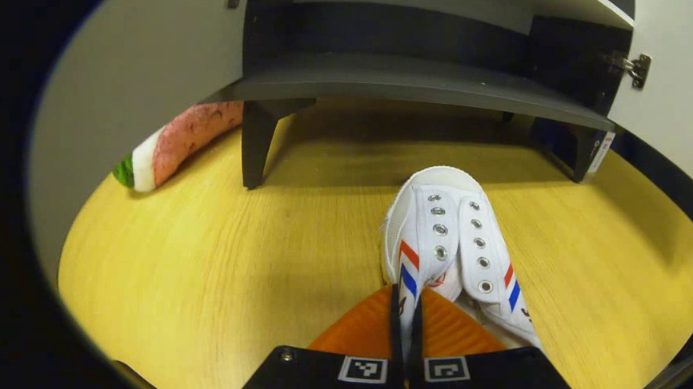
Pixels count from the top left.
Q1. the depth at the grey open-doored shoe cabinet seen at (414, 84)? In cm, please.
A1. About 19.1 cm

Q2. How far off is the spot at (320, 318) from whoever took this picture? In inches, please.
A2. About 6.2 in

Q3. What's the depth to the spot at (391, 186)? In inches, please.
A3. About 10.5 in

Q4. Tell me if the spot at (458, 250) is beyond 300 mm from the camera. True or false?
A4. False

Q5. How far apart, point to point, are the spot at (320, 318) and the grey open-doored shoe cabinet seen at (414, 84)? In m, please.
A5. About 0.218 m

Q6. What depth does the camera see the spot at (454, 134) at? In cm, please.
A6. About 36.4 cm

